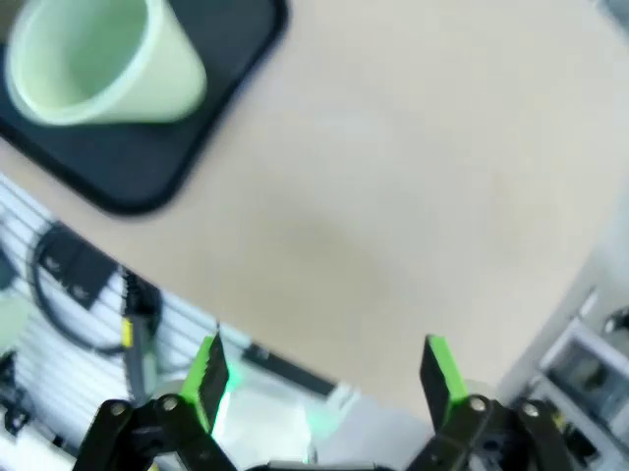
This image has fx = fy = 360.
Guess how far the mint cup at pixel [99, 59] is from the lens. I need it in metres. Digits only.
0.192
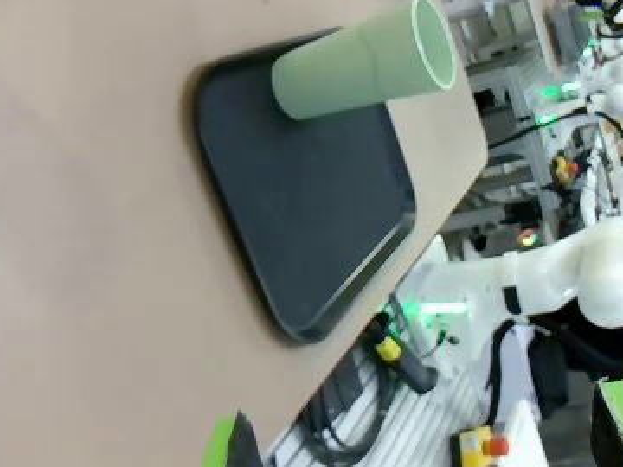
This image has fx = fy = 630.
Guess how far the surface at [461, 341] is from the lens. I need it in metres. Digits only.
1.084
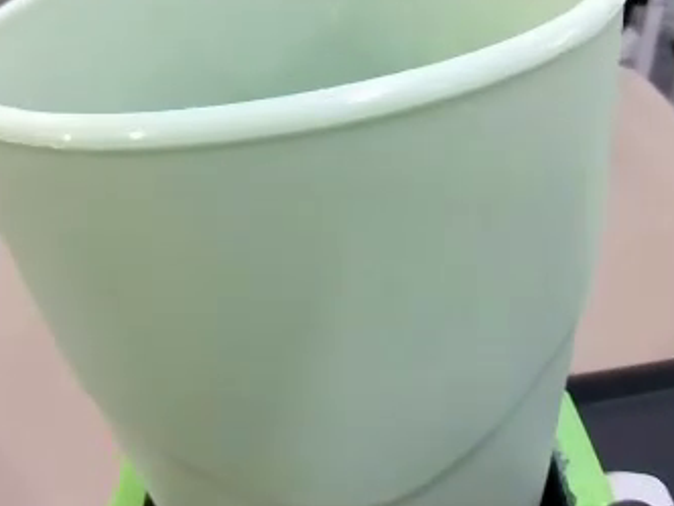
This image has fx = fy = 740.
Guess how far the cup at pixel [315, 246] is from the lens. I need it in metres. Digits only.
0.058
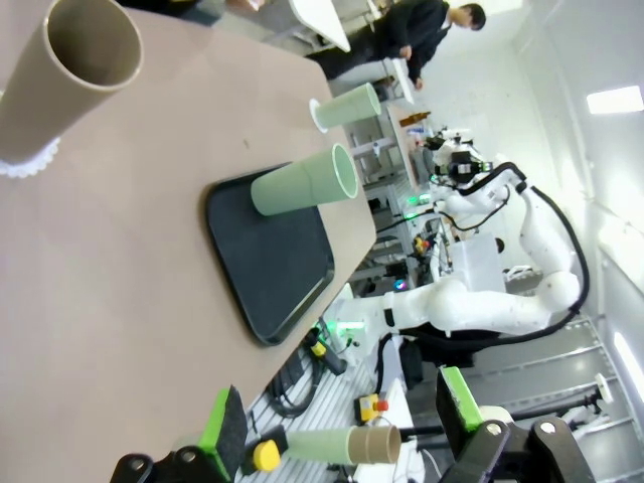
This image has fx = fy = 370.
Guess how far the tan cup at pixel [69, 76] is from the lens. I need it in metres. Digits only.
0.164
